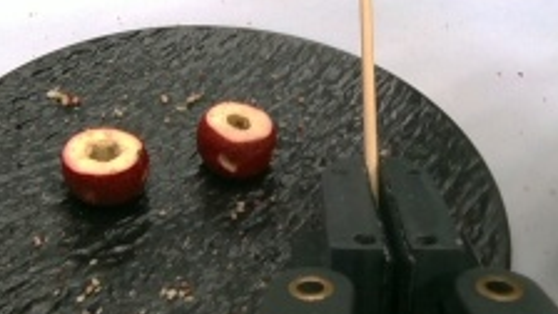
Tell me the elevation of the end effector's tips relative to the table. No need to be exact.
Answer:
3 in
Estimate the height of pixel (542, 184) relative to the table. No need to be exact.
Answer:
0 in
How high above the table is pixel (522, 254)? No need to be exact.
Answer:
0 in
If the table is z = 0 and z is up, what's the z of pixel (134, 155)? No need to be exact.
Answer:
1 in
